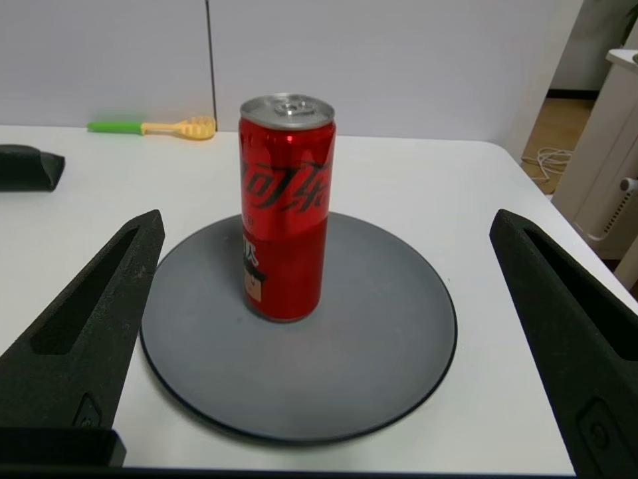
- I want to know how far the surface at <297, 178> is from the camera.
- 24 centimeters.
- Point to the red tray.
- The camera can't see the red tray from here.
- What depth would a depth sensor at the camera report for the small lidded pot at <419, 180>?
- I don't see a small lidded pot.
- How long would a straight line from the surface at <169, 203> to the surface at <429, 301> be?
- 28 centimeters.
